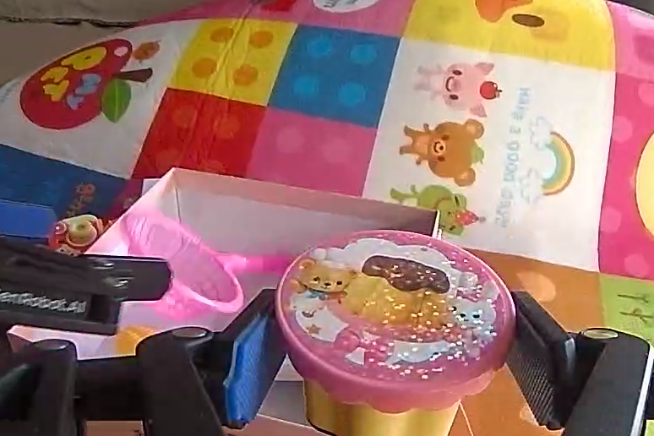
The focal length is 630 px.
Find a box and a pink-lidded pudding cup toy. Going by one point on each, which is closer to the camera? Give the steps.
Box: at (231, 213), depth ≈ 44.7 cm
Pink-lidded pudding cup toy: at (395, 323), depth ≈ 11.8 cm
Comparison: 11.8 < 44.7
Closer to the camera: pink-lidded pudding cup toy
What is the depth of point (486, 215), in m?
0.52
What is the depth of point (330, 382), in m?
0.11
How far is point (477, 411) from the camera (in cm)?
33.9
